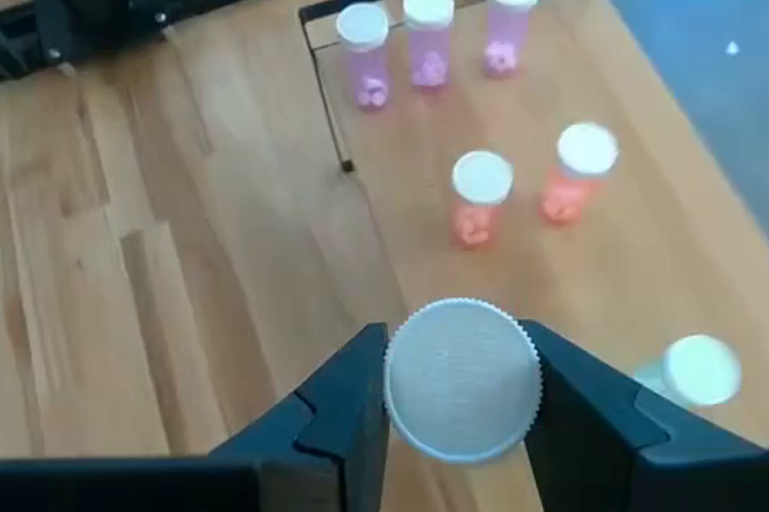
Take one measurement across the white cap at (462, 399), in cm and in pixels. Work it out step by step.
Physical size ~ 2.6 cm
Edges: (462, 298), (462, 462)
Size in the image = 462 - 298 = 164 px
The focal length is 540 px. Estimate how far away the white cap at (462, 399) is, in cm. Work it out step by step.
Distance from the camera = focal length * physical size / size in the image = 540 * 2.6 / 164 = 8.6 cm
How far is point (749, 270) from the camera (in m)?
0.280
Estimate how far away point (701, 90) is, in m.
1.480
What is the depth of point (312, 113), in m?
0.498
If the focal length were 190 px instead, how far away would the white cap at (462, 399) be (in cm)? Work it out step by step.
Distance from the camera = focal length * physical size / size in the image = 190 * 2.6 / 164 = 3.0 cm
